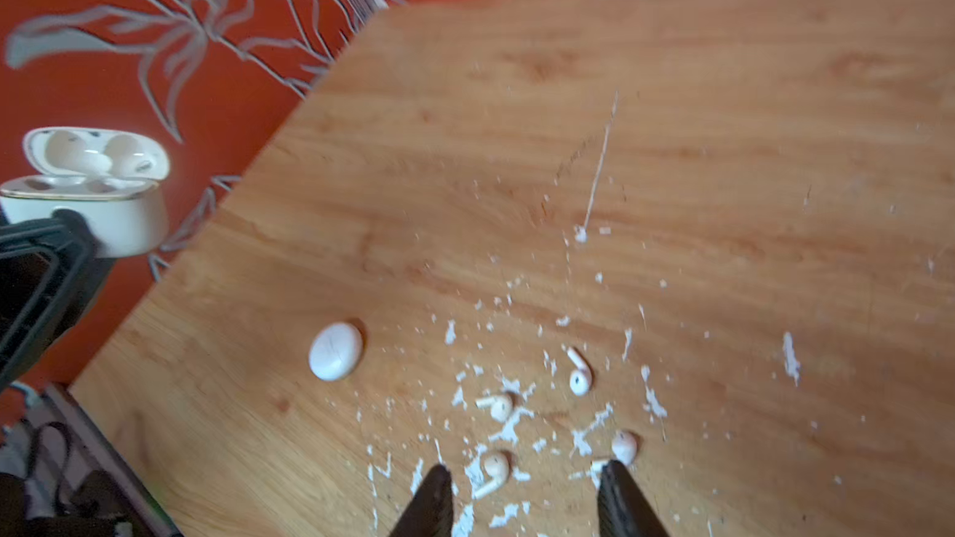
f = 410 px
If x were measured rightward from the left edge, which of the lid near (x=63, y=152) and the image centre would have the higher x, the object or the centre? the centre
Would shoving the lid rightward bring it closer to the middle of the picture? yes
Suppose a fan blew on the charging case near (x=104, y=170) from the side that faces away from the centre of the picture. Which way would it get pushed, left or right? right
